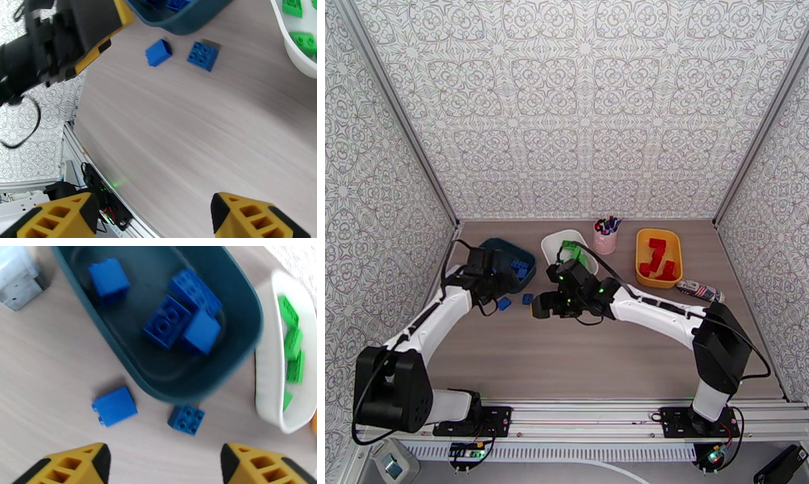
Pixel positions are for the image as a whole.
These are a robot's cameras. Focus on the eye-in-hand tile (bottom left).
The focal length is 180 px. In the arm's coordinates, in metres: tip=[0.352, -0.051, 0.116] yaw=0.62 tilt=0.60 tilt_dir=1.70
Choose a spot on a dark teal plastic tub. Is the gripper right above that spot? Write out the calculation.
Dark teal plastic tub: at (243, 293)
Spot straight below the gripper: (131, 417)
Error right in the picture ~ 0.115 m
Error up in the picture ~ 0.142 m
Picture right, in the arm's axes = (cos(yaw), sin(yaw)) = (cos(0.62), sin(0.62)) = (0.814, 0.581)
Picture up, in the arm's axes = (-sin(yaw), cos(yaw)) = (-0.581, 0.814)
Move = error right * picture right + error up * picture up = 0.115 * (0.814, 0.581) + 0.142 * (-0.581, 0.814) = (0.011, 0.182) m
Goal = tip + move = (0.352, -0.051) + (0.011, 0.182) = (0.363, 0.131) m
Length of the move = sqrt(0.011**2 + 0.182**2) = 0.182 m
Lined up (within 0.02 m)? 0.182 >= 0.02, so no
